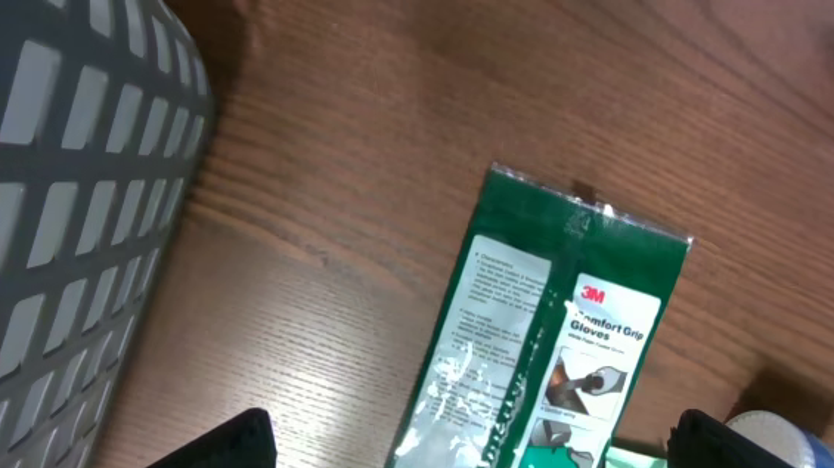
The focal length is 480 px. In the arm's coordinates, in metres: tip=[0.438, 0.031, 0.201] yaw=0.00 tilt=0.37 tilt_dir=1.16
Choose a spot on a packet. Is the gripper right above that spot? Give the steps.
Packet: at (561, 285)
Going straight down, the gripper lands at: (418, 281)
Gap right in the image ≈ 0.088 m
Gap up in the image ≈ -0.002 m
Image right, in the arm's axes = (cos(yaw), sin(yaw)) = (cos(0.00), sin(0.00)) = (1.000, 0.000)
Image up, in the arm's axes = (-sin(yaw), cos(yaw)) = (0.000, 1.000)
Move = gap right × image right + gap up × image up = 0.088 × (1.000, 0.000) + (-0.002) × (0.000, 1.000) = (0.088, -0.002) m
Target = tip + move = (0.438, 0.031) + (0.088, -0.002) = (0.526, 0.029) m
Distance to move = √(0.088² + (-0.002)²) = 0.088 m
Lined up (within 0.02 m)? 0.088 ≥ 0.02, so no
